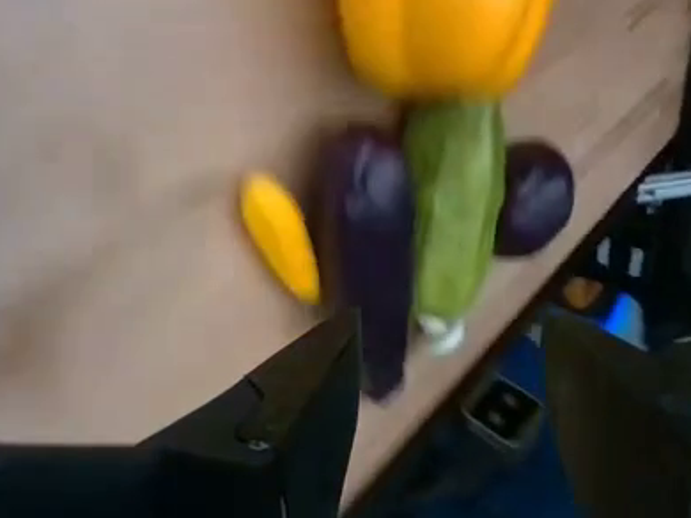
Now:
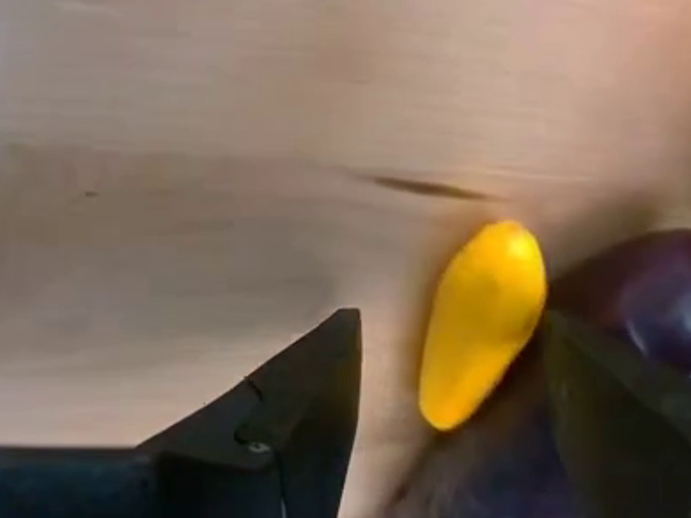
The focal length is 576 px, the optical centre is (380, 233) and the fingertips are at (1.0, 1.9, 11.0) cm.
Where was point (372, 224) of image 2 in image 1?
[188, 214]
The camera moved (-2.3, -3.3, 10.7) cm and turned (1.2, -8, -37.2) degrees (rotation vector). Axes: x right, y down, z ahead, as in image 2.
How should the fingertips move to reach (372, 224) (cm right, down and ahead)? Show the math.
Match in image 1: (188, 214)
Lens distortion: small
With the camera's turn undone = (188, 214) rotated by (-1.2, 8, 37.2) degrees = (313, 142)
Disparity in y = 142 - 224 = -82 px
Pixels from centre = 142 - 233 = -91 px
Depth = (focal length * move down - pixels from centre * move ahead) / disparity = (576 * (-3.3) - (-91) * 10.7) / (-82) = (-1900.8 - (-973.7)) / (-82) = -927.1 / (-82) = 11.3 cm
Right of the camera = (x - centre x) * depth / focal length = (372 - 380) * 11.3 / 576 = -0.2 cm
Down from the camera = (y - centre y) * depth / focal length = (224 - 233) * 11.3 / 576 = -0.2 cm
Offset = (right, down, depth) - fingertips = (-0.2, -0.2, 11.3) - (1.0, 1.9, 11.0) = (-1.2, -2.1, 0.3) cm
Between the fingers? no
